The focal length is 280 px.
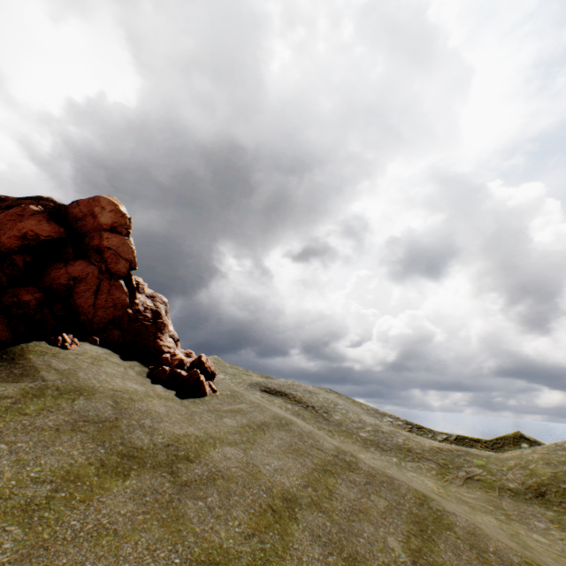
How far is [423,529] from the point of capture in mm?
8531

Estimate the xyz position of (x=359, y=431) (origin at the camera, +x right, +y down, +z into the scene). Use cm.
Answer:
(765, 1482, 2831)

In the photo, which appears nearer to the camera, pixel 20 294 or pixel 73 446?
pixel 73 446

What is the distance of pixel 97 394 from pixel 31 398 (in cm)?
168

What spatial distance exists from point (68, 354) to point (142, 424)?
17.4ft

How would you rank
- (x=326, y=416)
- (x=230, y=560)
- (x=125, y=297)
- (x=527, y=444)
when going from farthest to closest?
(x=527, y=444) → (x=326, y=416) → (x=125, y=297) → (x=230, y=560)

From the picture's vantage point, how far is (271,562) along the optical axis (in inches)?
230

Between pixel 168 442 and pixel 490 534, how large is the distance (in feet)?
35.2

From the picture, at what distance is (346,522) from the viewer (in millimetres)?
7887

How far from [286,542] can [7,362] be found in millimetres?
10200

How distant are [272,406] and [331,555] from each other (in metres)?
11.1

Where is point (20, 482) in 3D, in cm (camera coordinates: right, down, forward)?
(-502, 382, 542)

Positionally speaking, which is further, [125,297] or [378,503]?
[125,297]

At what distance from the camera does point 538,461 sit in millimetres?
22828

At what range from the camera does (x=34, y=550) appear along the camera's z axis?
4.43 metres

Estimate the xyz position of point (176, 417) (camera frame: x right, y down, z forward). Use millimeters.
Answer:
(-3727, 4717, 9898)

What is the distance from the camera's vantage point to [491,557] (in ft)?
26.8

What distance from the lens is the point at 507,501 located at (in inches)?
741

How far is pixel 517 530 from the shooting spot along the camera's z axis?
14.7m

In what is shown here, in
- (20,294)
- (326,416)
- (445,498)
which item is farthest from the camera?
(326,416)

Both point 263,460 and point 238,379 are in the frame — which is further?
point 238,379

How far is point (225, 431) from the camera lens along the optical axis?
10570 mm

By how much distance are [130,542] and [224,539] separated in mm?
1878
